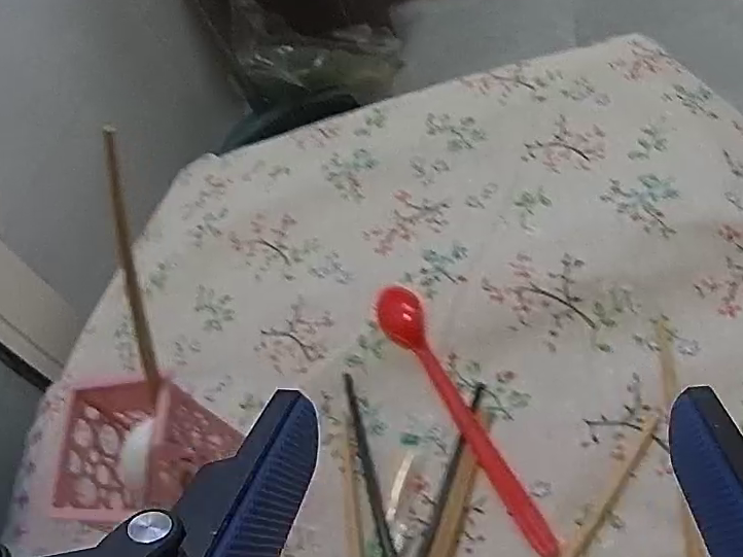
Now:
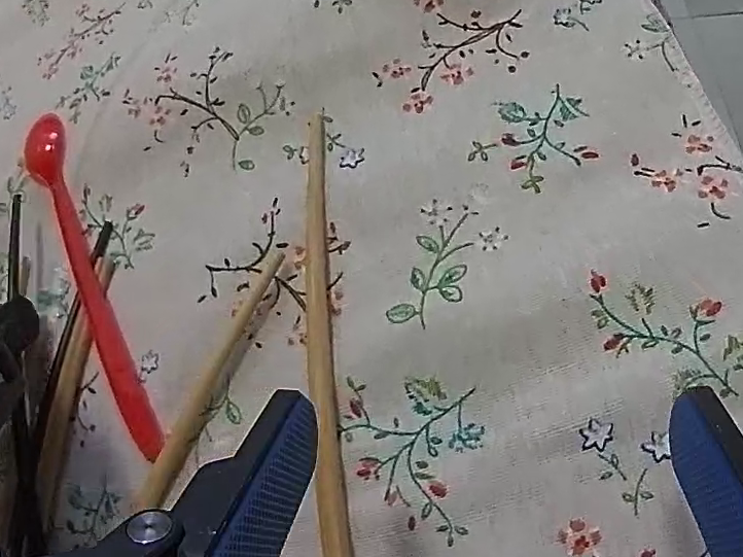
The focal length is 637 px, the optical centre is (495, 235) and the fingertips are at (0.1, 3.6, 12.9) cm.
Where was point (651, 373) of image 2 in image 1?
out of view
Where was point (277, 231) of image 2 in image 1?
[641, 397]
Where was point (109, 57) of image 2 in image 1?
[453, 246]
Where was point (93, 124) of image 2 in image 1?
[453, 303]
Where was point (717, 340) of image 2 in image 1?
out of view
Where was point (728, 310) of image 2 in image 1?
out of view
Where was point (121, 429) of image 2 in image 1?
[517, 537]
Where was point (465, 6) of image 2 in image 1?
out of view
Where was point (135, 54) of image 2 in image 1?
[482, 248]
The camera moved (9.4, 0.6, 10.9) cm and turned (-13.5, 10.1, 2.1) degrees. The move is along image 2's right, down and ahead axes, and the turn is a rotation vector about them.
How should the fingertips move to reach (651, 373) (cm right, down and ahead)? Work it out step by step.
Same point in image 1: out of view, so can't triangulate
Estimated depth ≈ 17.2 cm
Right of the camera ≈ 4.4 cm
Down from the camera ≈ 3.9 cm
From the fingertips = (right, down, depth) − fingertips = (4.4, 3.9, 17.2) − (0.1, 3.6, 12.9) = (4.3, 0.3, 4.3) cm
Between the fingers? no
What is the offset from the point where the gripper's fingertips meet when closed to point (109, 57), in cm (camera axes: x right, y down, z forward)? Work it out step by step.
Same point in image 1: (453, 246)
Lens distortion: too large to triangulate
Estimated depth ≈ 26.2 cm
Right of the camera ≈ -19.0 cm
Down from the camera ≈ -8.8 cm
From the fingertips = (right, down, depth) − fingertips = (-19.0, -8.8, 26.2) − (0.1, 3.6, 12.9) = (-19.1, -12.4, 13.3) cm
Between the fingers? no
